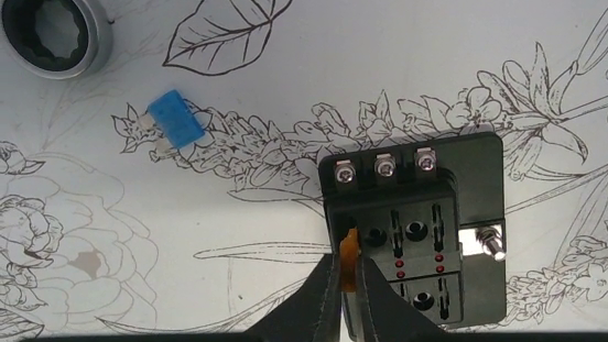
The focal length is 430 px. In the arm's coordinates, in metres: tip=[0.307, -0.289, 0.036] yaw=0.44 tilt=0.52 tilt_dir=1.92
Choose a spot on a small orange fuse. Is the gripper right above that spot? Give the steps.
Small orange fuse: at (350, 246)
Going straight down, the gripper lands at: (334, 230)
Offset right in the image ≈ 0.007 m
Offset up in the image ≈ 0.007 m (measured parallel to the ground, though from here the point appears below the landing spot)
Image right, in the arm's axes = (cos(yaw), sin(yaw)) = (cos(0.44), sin(0.44)) = (0.905, 0.426)
Image up, in the arm's axes = (-sin(yaw), cos(yaw)) = (-0.426, 0.905)
Move = offset right * image right + offset up * image up = 0.007 * (0.905, 0.426) + 0.007 * (-0.426, 0.905) = (0.003, 0.009) m
Goal = tip + move = (0.307, -0.289) + (0.003, 0.009) = (0.310, -0.280) m
Length of the move = sqrt(0.003^2 + 0.009^2) = 0.009 m
Lined up (within 0.02 m)? 0.009 < 0.02, so yes
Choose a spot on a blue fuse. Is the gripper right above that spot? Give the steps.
Blue fuse: at (176, 120)
Going straight down, the gripper lands at: (334, 230)
Offset right in the image ≈ -0.057 m
Offset up in the image ≈ 0.047 m
Image right, in the arm's axes = (cos(yaw), sin(yaw)) = (cos(0.44), sin(0.44)) = (0.905, 0.426)
Image up, in the arm's axes = (-sin(yaw), cos(yaw)) = (-0.426, 0.905)
Move = offset right * image right + offset up * image up = -0.057 * (0.905, 0.426) + 0.047 * (-0.426, 0.905) = (-0.072, 0.018) m
Goal = tip + move = (0.307, -0.289) + (-0.072, 0.018) = (0.235, -0.271) m
Length of the move = sqrt((-0.072)^2 + 0.018^2) = 0.074 m
Lined up (within 0.02 m)? 0.074 >= 0.02, so no
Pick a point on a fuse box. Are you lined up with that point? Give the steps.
Fuse box: at (424, 235)
Going straight down, the gripper lands at: (334, 230)
Offset right in the image ≈ 0.034 m
Offset up in the image ≈ 0.006 m
Image right, in the arm's axes = (cos(yaw), sin(yaw)) = (cos(0.44), sin(0.44)) = (0.905, 0.426)
Image up, in the arm's axes = (-sin(yaw), cos(yaw)) = (-0.426, 0.905)
Move = offset right * image right + offset up * image up = 0.034 * (0.905, 0.426) + 0.006 * (-0.426, 0.905) = (0.028, 0.020) m
Goal = tip + move = (0.307, -0.289) + (0.028, 0.020) = (0.335, -0.269) m
Length of the move = sqrt(0.028^2 + 0.020^2) = 0.034 m
Lined up (within 0.02 m)? 0.034 >= 0.02, so no
